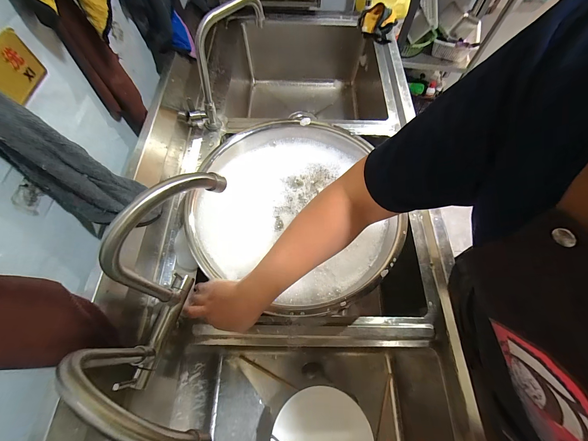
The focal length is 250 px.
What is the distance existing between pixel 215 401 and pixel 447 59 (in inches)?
66.38

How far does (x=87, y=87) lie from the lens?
435 mm

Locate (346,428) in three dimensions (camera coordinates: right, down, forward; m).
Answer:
(0.105, 0.416, 0.510)

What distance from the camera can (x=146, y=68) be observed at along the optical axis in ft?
2.00

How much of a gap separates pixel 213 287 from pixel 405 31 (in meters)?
1.24

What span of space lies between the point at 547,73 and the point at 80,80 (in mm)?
591

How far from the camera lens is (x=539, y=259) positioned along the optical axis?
196 mm

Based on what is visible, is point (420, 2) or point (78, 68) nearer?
point (78, 68)

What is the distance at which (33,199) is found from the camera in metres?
0.34

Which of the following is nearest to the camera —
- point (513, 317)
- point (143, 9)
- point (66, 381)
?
point (66, 381)

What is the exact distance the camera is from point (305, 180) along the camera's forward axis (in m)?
0.60

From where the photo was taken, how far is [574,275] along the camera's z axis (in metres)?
0.18

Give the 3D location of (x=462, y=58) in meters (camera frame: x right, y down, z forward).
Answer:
(0.803, -0.773, 1.215)

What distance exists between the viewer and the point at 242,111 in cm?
105.4

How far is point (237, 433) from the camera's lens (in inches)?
22.43

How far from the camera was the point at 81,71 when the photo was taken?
417mm

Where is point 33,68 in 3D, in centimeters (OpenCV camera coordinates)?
(-35.2, -20.5, 34.4)

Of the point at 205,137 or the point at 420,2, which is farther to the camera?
the point at 420,2

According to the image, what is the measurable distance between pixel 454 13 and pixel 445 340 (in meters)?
1.39

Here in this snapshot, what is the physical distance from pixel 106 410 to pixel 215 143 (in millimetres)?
588

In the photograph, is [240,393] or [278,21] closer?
[240,393]

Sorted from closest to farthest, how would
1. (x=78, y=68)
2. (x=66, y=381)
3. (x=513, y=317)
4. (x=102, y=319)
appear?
(x=66, y=381) → (x=513, y=317) → (x=102, y=319) → (x=78, y=68)

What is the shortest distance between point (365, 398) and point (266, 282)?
0.46 metres
